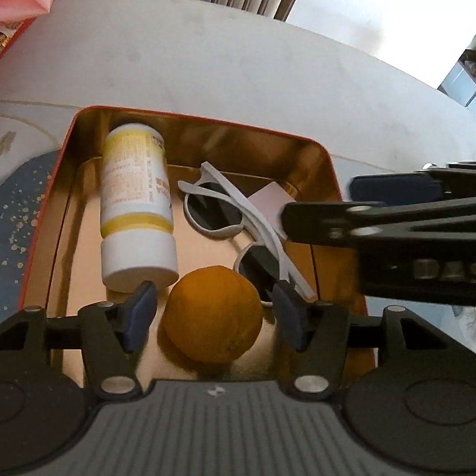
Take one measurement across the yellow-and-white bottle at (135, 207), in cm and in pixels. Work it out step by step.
True size ~ 4.3 cm
Edge pixels: (100, 210), (171, 205)
Size in pixels = sqrt((171 - 100)**2 + (210 - 205)**2) = 71 px
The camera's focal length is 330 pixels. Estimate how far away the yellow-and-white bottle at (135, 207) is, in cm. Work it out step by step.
Distance = focal length * true size / size in pixels = 330 * 4.3 / 71 = 20.0 cm
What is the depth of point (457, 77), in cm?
219.6
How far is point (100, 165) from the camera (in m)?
0.242
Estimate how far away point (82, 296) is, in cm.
19.5
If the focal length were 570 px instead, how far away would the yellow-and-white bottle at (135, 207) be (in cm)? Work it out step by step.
Distance = focal length * true size / size in pixels = 570 * 4.3 / 71 = 34.5 cm
